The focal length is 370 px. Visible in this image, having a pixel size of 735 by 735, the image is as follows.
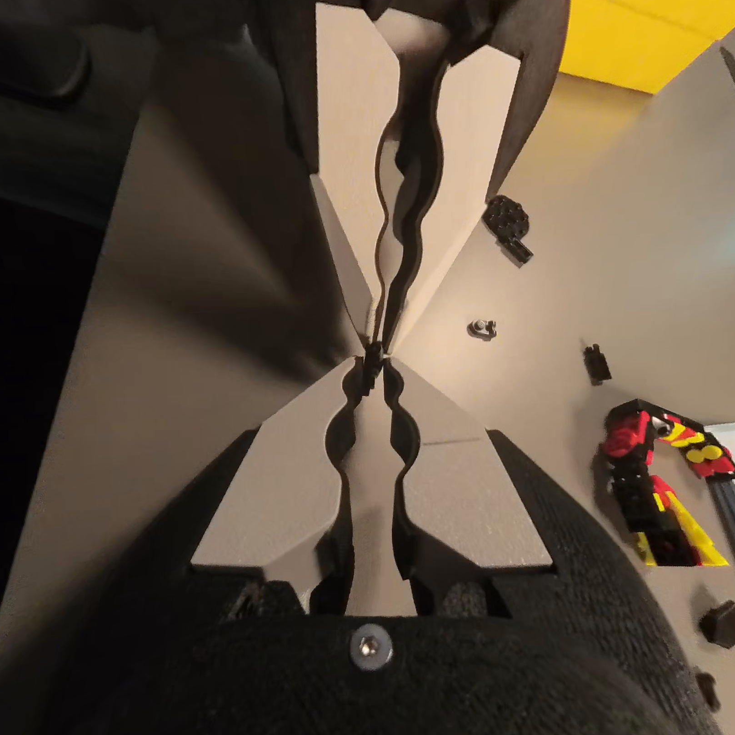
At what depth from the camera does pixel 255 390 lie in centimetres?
14.8

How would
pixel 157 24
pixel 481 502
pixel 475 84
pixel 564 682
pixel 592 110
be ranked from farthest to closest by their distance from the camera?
pixel 592 110 → pixel 157 24 → pixel 475 84 → pixel 481 502 → pixel 564 682

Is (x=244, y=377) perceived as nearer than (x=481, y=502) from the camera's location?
No

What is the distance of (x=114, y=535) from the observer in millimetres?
116

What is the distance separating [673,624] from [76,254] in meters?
0.40

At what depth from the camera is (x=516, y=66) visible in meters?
0.12

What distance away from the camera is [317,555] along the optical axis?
67 mm

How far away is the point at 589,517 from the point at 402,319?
0.09 metres

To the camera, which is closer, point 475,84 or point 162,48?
point 475,84

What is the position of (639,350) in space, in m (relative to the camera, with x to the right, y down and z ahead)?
(0.173, -0.010, 0.231)

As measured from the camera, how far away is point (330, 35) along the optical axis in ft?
0.36

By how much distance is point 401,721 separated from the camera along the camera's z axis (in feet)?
0.13

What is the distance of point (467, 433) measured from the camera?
0.306ft

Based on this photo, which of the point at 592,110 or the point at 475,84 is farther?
the point at 592,110

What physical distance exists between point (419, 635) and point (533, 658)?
1.5 cm

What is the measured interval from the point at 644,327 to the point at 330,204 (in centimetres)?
23.0

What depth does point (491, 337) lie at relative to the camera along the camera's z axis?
0.638ft

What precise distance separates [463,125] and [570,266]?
6.06 inches

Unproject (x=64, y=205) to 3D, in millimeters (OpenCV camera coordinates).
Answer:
(-665, -352, 851)

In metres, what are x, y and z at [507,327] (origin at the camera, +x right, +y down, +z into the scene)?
(0.078, -0.021, 0.203)

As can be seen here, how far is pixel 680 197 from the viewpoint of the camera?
12.56 inches

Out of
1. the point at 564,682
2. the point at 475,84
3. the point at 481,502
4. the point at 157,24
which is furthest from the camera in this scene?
the point at 157,24

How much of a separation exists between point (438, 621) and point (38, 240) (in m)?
0.30
